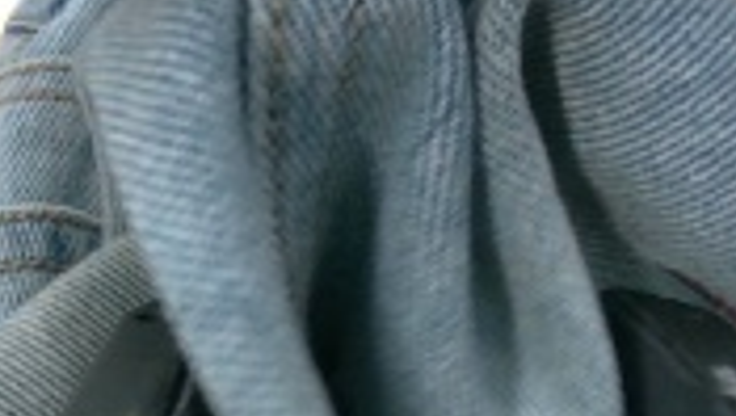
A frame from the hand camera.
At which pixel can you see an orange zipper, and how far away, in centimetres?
not in view
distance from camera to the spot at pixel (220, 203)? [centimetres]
around 7 centimetres
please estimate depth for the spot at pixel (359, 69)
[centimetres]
around 8 centimetres
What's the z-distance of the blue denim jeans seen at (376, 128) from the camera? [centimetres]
around 8 centimetres
